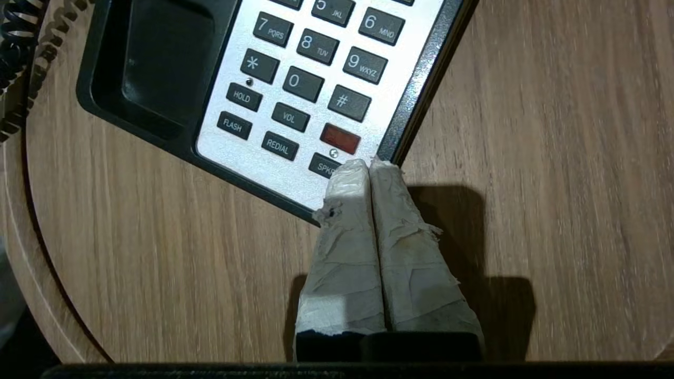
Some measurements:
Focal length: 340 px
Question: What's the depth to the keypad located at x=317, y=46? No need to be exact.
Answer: Approx. 5 in.

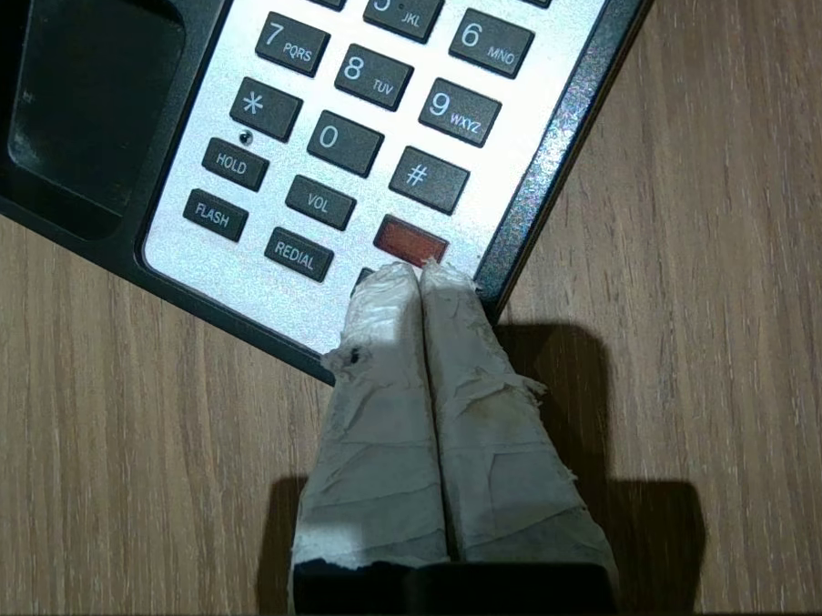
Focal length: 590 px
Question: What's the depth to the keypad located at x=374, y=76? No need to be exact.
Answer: Approx. 5 in.

